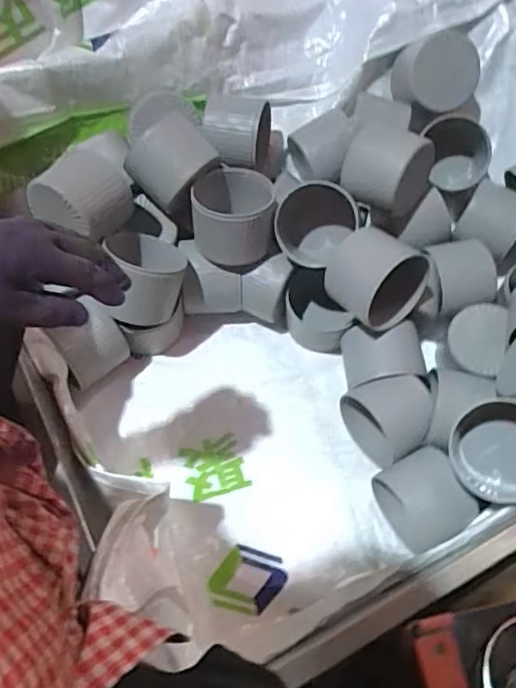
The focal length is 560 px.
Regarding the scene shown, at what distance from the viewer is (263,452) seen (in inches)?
29.75

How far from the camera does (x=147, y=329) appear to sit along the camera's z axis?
29.28 inches

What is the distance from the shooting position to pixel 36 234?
1.281 feet

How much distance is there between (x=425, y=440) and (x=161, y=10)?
0.712 m

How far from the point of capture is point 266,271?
2.469ft

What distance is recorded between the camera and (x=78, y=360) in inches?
27.77

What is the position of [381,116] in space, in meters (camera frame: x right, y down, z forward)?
(0.174, -0.321, 0.796)

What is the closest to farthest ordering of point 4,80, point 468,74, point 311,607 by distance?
point 311,607 < point 4,80 < point 468,74

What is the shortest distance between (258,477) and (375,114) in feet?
1.752

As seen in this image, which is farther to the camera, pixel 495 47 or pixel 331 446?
pixel 495 47

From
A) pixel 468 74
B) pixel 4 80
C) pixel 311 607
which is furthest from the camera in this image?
pixel 468 74

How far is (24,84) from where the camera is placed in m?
0.748

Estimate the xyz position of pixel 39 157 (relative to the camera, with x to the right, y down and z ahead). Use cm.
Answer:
(-32.4, -27.6, 84.3)

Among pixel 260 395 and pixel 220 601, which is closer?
pixel 220 601

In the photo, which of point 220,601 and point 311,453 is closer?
point 220,601

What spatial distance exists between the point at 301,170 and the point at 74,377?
443 mm

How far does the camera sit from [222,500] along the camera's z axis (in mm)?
721

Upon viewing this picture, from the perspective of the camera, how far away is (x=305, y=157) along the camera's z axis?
831mm

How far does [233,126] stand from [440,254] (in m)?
0.344

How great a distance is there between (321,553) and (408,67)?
69.3cm

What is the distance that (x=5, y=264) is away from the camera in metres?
0.374

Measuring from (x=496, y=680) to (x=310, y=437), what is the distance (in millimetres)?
433

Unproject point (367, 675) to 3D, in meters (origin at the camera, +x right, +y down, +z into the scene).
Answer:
(0.098, 0.299, 0.498)
